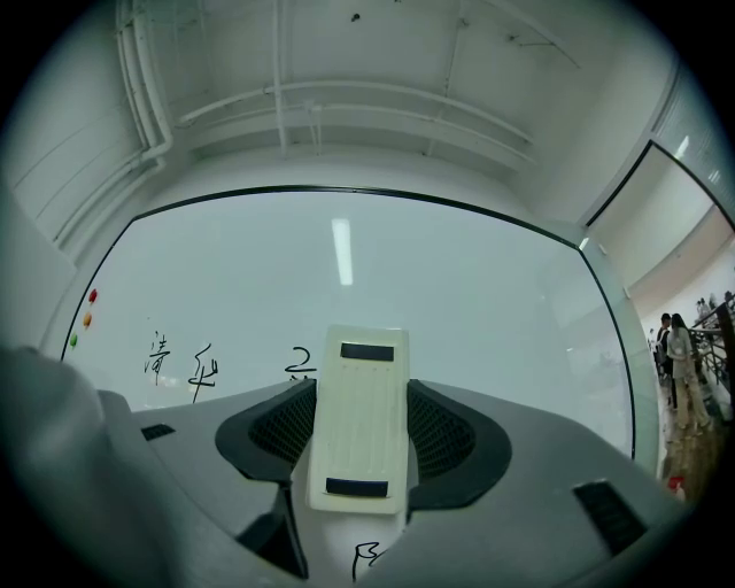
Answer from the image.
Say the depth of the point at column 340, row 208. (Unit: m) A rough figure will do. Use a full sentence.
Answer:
The distance between the lens and the point at column 340, row 208 is 0.21 metres.
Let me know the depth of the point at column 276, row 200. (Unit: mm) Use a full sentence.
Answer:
From the lens, the point at column 276, row 200 is about 222 millimetres away.
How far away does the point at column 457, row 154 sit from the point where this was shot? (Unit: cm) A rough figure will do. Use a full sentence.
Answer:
From the lens, the point at column 457, row 154 is about 144 centimetres away.
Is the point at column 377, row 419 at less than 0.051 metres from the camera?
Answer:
no
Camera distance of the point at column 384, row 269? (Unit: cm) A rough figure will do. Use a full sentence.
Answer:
The distance between the lens and the point at column 384, row 269 is 17 centimetres.
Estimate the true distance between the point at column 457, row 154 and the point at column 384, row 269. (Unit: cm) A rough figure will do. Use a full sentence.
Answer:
The segment joining the point at column 457, row 154 and the point at column 384, row 269 has a length of 219 centimetres.
